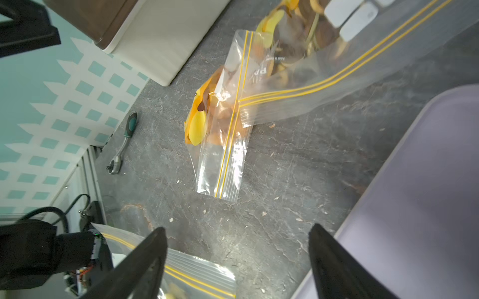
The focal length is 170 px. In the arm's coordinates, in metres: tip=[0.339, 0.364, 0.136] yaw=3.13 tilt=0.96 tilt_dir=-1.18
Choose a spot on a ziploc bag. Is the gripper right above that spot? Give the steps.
Ziploc bag: pixel (195, 278)
Where the gripper would land: (287, 229)
Error right in the picture: about -0.069 m
Error up in the picture: about -0.037 m
Picture right, in the arm's axes = (cos(yaw), sin(yaw)) = (cos(3.13), sin(3.13)) = (-1.000, 0.012)
Picture up, in the arm's axes = (-sin(yaw), cos(yaw)) = (-0.012, -1.000)
Move = error right * picture right + error up * picture up = -0.069 * (-1.000, 0.012) + (-0.037) * (-0.012, -1.000) = (0.069, 0.036) m
Goal = tip + move = (0.339, 0.364) + (0.069, 0.036) = (0.408, 0.400) m
Length of the move = sqrt(0.069^2 + 0.036^2) = 0.078 m
Lined up (within 0.02 m)? 0.078 >= 0.02, so no
